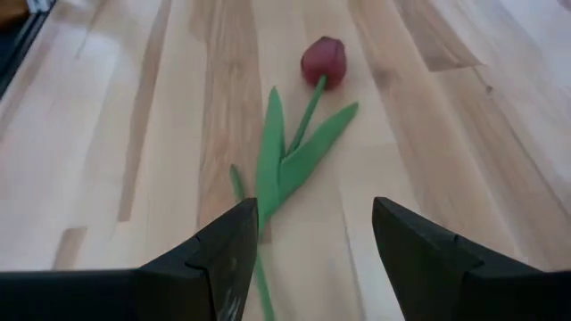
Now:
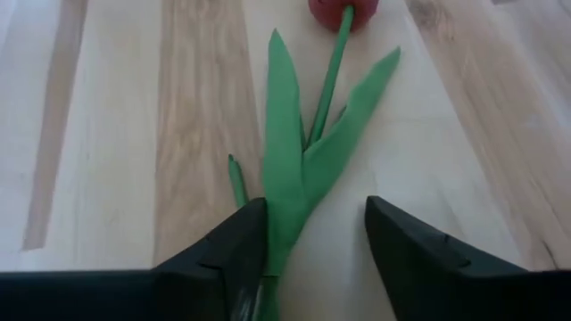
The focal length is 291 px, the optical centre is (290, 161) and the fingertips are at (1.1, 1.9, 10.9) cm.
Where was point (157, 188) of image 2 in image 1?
[199, 188]
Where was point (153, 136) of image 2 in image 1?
[198, 154]
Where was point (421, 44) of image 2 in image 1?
[378, 98]
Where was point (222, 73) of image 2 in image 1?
[243, 116]
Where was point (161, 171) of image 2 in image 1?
[202, 177]
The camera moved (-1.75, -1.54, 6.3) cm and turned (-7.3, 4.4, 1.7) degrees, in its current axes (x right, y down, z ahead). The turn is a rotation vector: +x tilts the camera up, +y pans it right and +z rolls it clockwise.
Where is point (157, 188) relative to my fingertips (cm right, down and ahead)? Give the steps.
Match in image 1: (199, 188)
Lens distortion: small
With the camera's turn undone = (199, 188) rotated by (7.3, -4.4, -1.7) degrees = (175, 154)
Shift in y = 154 - 188 = -34 px
Pixels from centre = 154 - 161 = -7 px
Depth = (focal length · move down - pixels from centre · move ahead) / shift = (291 · (-1.54) - (-7) · 6.3) / (-34) = (-448.14 - (-44.1)) / (-34) = -404.04 / (-34) = 11.9 cm
Right of the camera = (x - centre x) · depth / focal length = (157 - 290) · 11.9 / 291 = -5.4 cm
Down from the camera = (y - centre y) · depth / focal length = (188 - 161) · 11.9 / 291 = 1.1 cm
From the fingertips = (right, down, depth) - fingertips = (-5.4, 1.1, 11.9) - (1.1, 1.9, 10.9) = (-6.5, -0.8, 1.0) cm
Would closing now pinch that exact spot? no
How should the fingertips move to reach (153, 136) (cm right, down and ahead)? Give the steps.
Match in image 1: (198, 154)
Lens distortion: small
With the camera's turn undone = (198, 154) rotated by (7.3, -4.4, -1.7) degrees = (171, 119)
Shift in x = 171 - 153 = 18 px
Pixels from centre = 171 - 290 = -119 px
Depth = (focal length · move right - pixels from centre · move ahead) / shift = (291 · (-1.75) - (-119) · 6.3) / 18 = (-509.25 - (-749.7)) / 18 = 240.45 / 18 = 13.4 cm
Right of the camera = (x - centre x) · depth / focal length = (153 - 290) · 13.4 / 291 = -6.3 cm
Down from the camera = (y - centre y) · depth / focal length = (136 - 161) · 13.4 / 291 = -1.2 cm
From the fingertips = (right, down, depth) - fingertips = (-6.3, -1.2, 13.4) - (1.1, 1.9, 10.9) = (-7.4, -3.1, 2.5) cm
Would closing now pinch that exact spot? no
